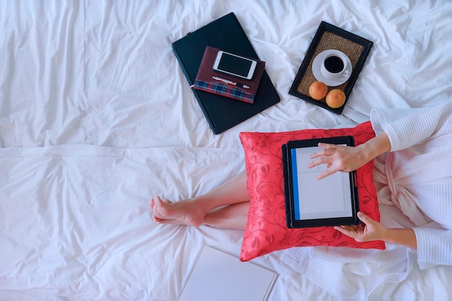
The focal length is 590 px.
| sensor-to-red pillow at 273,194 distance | 1.69m. |
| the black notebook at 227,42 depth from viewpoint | 2.03m. |
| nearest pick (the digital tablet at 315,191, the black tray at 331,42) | The digital tablet. |
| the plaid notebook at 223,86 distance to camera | 1.96m. |
